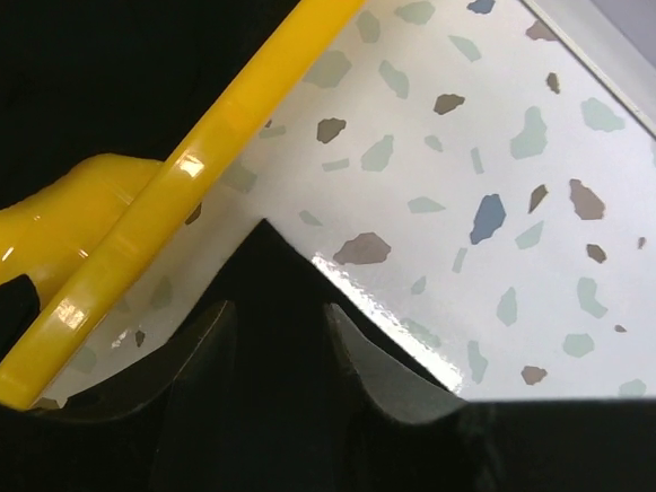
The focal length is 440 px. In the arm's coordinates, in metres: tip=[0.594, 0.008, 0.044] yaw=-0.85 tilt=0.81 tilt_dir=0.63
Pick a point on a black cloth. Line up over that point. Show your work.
Black cloth: pixel (67, 64)
Spot straight below the gripper: (274, 300)
Error right in the picture ≈ -0.059 m
Error up in the picture ≈ 0.074 m
Picture right, in the arm's axes = (cos(yaw), sin(yaw)) = (cos(-0.85), sin(-0.85)) = (0.660, -0.751)
Picture up, in the arm's axes = (-sin(yaw), cos(yaw)) = (0.751, 0.660)
Move = error right · picture right + error up · picture up = -0.059 · (0.660, -0.751) + 0.074 · (0.751, 0.660) = (0.017, 0.093) m
New position = tip + move = (0.594, 0.008) + (0.017, 0.093) = (0.611, 0.101) m
Length of the move = √(0.017² + 0.093²) = 0.095 m
Lined up to begin with (within 0.02 m)? 0.095 ≥ 0.02, so no
